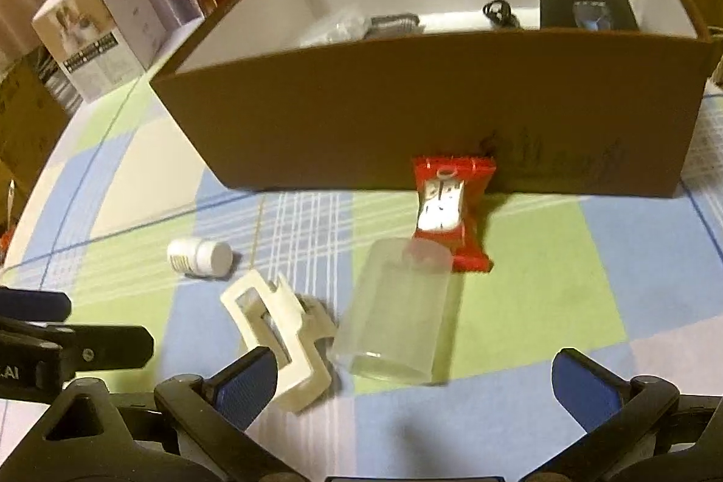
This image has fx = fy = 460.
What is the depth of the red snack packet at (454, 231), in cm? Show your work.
Actual size ≈ 6.8 cm
Opposite edges: (454, 157), (454, 271)
Size in pixels = 271 - 157 = 114 px
Depth = focal length * actual size / size in pixels = 460 * 6.8 / 114 = 27.4 cm
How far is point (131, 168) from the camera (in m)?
0.421
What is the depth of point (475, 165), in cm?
26.3
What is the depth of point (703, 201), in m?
0.247
